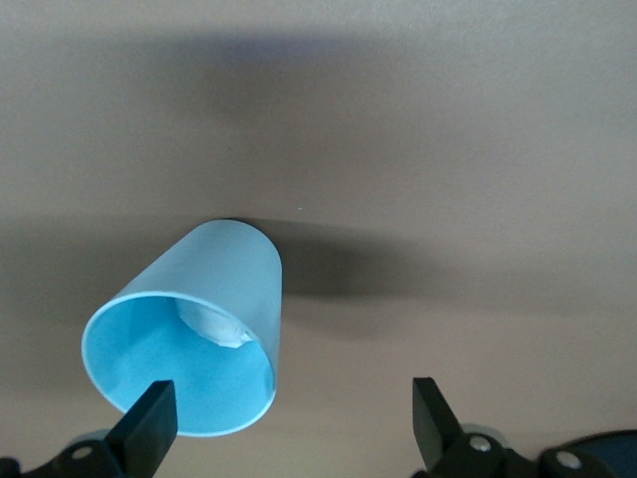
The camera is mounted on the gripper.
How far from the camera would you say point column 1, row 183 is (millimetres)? 217
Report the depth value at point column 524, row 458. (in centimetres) 10.6
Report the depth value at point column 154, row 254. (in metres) 0.231
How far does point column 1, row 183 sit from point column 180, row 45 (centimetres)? 13.0
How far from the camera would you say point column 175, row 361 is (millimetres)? 199
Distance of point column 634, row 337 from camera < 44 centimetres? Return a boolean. true
